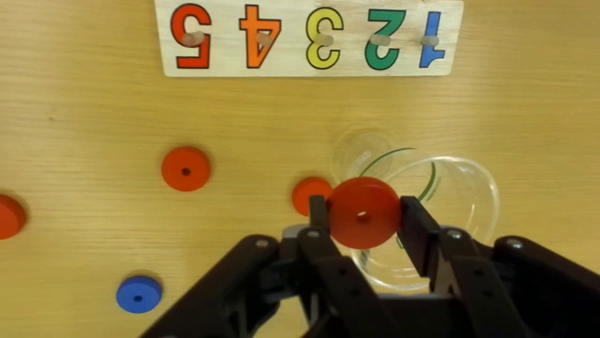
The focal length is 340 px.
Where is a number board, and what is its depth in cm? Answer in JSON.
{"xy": [230, 24], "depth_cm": 23.2}
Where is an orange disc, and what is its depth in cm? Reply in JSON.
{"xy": [186, 163], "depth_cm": 26.9}
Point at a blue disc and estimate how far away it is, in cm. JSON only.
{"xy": [140, 290], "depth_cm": 31.1}
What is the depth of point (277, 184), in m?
0.300
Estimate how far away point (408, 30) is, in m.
0.254
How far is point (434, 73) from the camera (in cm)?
27.2
